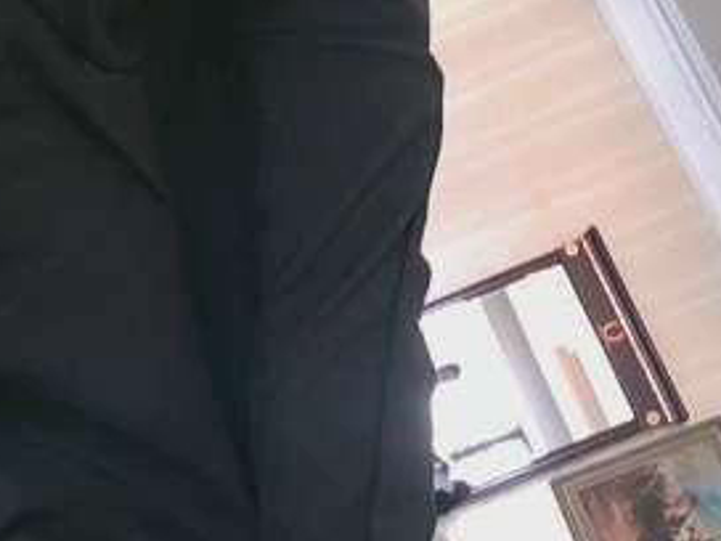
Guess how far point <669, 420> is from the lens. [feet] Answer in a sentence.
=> That's 11.8 ft.
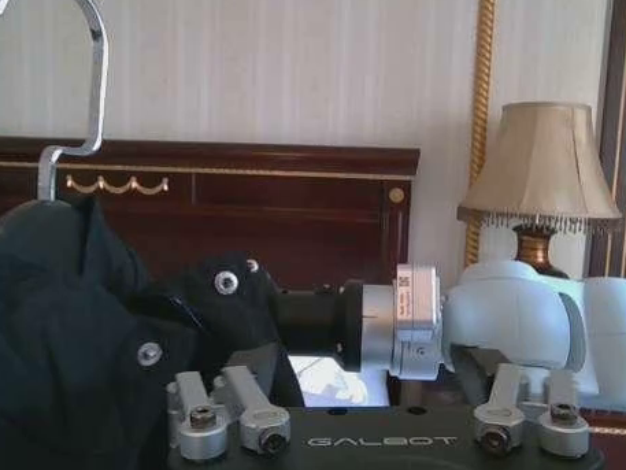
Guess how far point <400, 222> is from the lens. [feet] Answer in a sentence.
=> That's 5.6 ft.
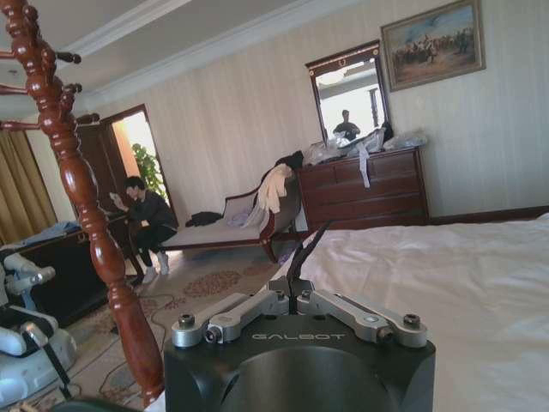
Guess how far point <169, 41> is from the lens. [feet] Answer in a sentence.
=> That's 12.2 ft.
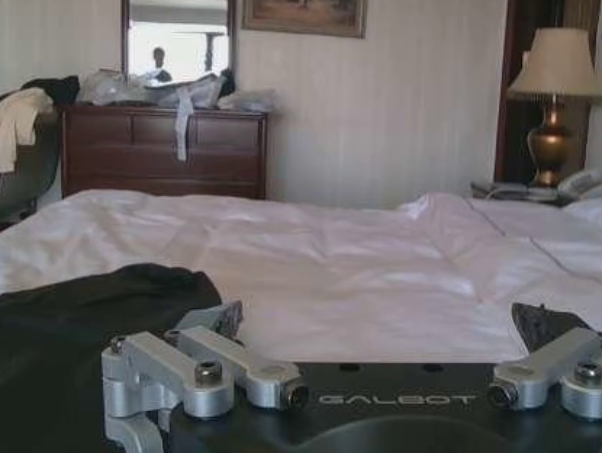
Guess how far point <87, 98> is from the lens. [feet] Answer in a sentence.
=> That's 11.0 ft.
